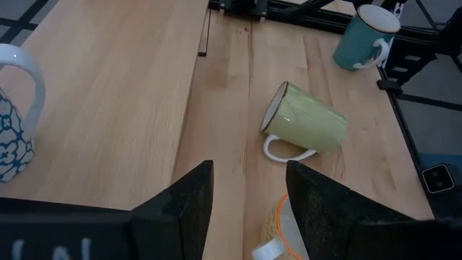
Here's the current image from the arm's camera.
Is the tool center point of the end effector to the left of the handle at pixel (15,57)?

No

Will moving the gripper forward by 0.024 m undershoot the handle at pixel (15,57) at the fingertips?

Yes

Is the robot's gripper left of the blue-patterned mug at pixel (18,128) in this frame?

No

